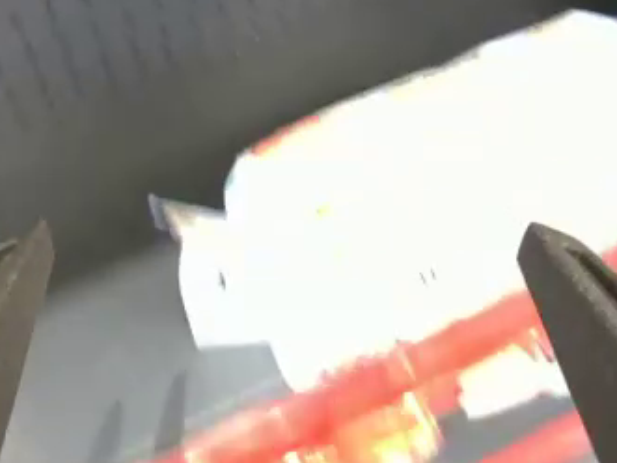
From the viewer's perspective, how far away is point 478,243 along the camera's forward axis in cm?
31.9

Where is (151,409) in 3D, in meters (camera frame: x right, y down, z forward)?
(-0.085, 0.097, 0.323)

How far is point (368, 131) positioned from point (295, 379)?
0.447ft

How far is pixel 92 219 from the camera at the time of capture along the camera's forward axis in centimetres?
42.0

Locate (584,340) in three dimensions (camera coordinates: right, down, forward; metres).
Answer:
(0.045, 0.018, 0.105)

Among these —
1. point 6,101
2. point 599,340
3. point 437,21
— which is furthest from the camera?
point 437,21

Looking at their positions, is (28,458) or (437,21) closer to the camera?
(28,458)

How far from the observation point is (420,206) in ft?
0.915

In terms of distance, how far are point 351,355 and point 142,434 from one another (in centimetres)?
12.0

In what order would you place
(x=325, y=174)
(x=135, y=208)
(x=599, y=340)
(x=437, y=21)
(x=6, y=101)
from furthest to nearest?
(x=437, y=21)
(x=6, y=101)
(x=135, y=208)
(x=325, y=174)
(x=599, y=340)

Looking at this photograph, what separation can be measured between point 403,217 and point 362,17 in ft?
1.117

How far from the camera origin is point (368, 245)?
28.0 centimetres

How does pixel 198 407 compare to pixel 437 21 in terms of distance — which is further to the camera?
pixel 437 21

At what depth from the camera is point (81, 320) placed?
364 millimetres

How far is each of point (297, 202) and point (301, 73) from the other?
0.267 m

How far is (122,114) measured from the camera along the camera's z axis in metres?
0.496

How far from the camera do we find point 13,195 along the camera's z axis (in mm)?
442

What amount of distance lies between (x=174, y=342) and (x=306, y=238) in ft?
0.424

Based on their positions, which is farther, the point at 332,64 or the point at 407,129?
the point at 332,64

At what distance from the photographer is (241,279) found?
0.990 feet

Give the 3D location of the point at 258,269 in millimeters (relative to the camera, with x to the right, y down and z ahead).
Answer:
(-24, 18, 285)

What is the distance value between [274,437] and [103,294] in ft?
0.471

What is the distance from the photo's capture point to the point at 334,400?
33.1 cm
